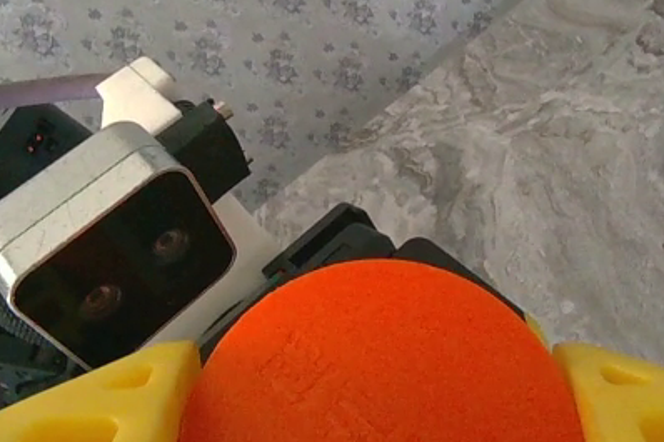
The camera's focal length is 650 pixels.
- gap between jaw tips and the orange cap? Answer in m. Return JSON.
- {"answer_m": 0.017}
